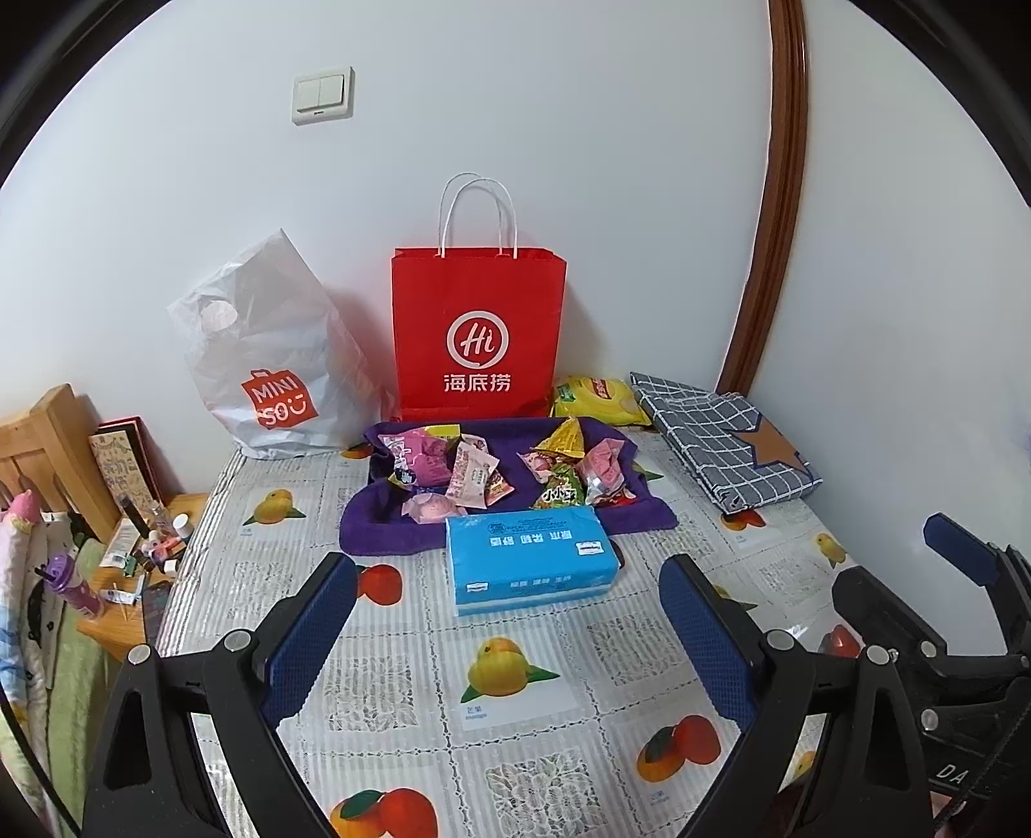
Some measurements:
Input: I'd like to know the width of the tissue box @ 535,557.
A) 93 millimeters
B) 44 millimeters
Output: A) 93 millimeters
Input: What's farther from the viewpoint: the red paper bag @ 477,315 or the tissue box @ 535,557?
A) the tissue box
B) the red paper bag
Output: B) the red paper bag
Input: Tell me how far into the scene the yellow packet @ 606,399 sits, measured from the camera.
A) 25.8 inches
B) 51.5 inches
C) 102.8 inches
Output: A) 25.8 inches
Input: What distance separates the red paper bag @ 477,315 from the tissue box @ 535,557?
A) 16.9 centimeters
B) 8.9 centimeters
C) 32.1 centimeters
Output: C) 32.1 centimeters
